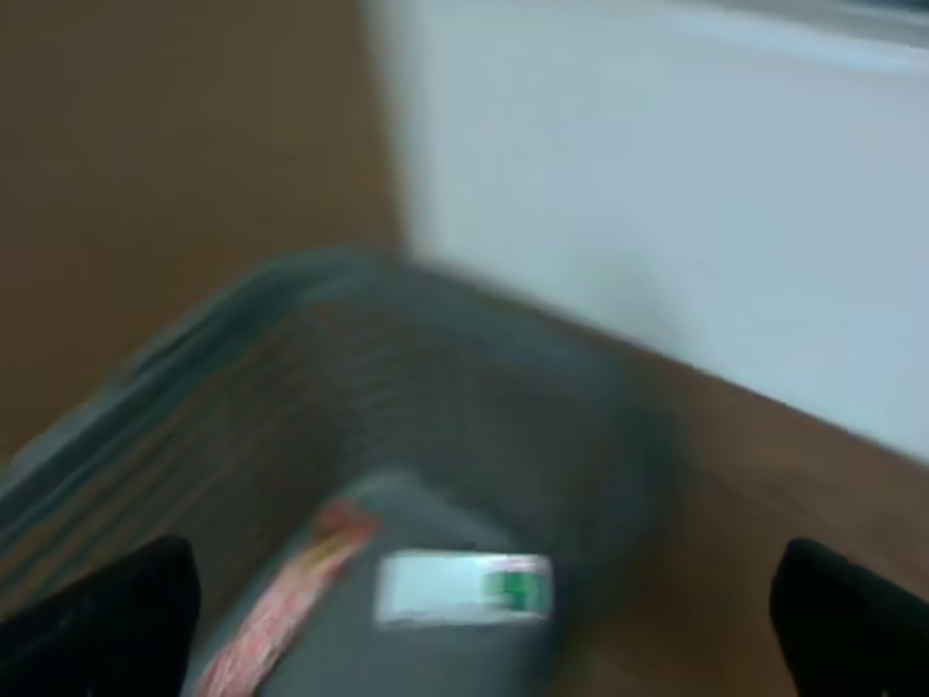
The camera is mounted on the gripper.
Seen from the camera, does reaching the red wrapper near <293, 579> from its right put the hand between the white-and-green pack near <461, 589> and the red wrapper near <293, 579>?
yes
In a mirror-image copy of this picture, where would the white-and-green pack near <461, 589> be relative to the red wrapper near <293, 579>: left or right?
left
